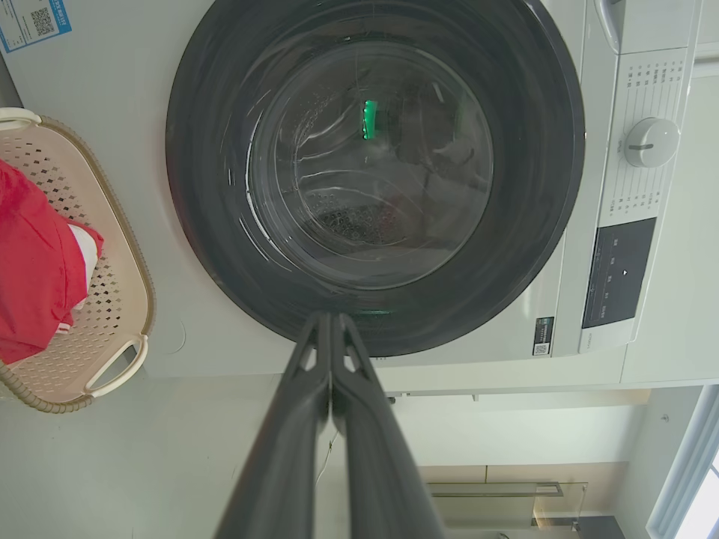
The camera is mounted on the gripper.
Relative to the camera, the round white dial sits at a depth of 35.9 centimetres.
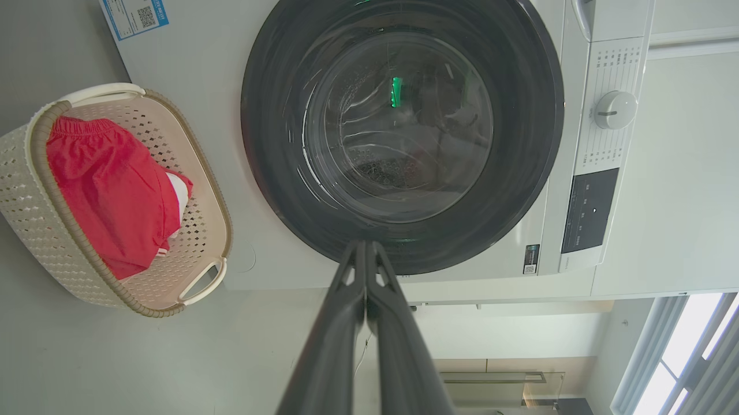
Relative to the camera, the dial sits at a depth of 36.0 centimetres.
